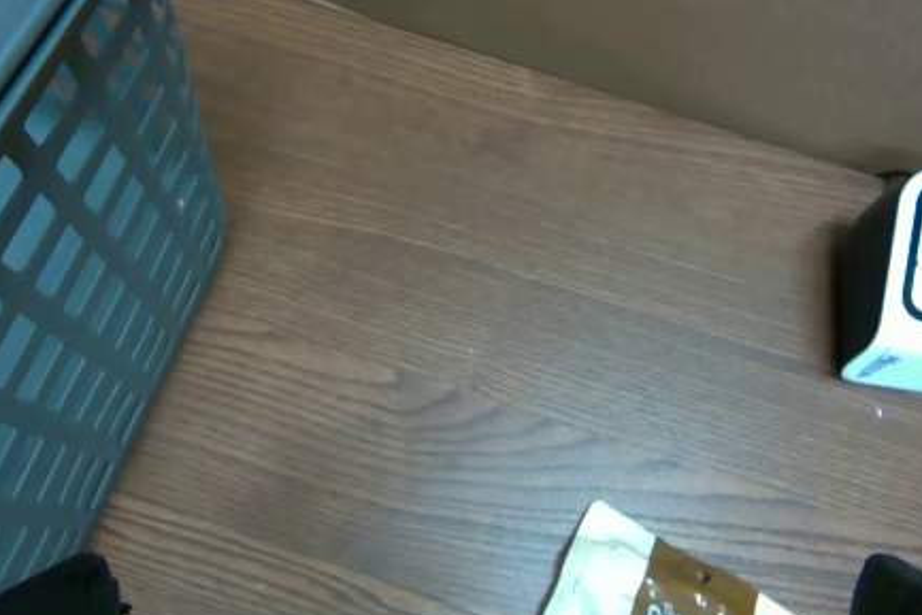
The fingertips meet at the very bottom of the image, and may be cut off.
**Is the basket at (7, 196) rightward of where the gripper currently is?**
No

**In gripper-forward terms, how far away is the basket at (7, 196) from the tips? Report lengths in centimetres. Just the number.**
14.1

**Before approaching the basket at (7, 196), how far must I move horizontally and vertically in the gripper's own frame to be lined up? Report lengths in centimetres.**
14.5 to the left; 2.1 up

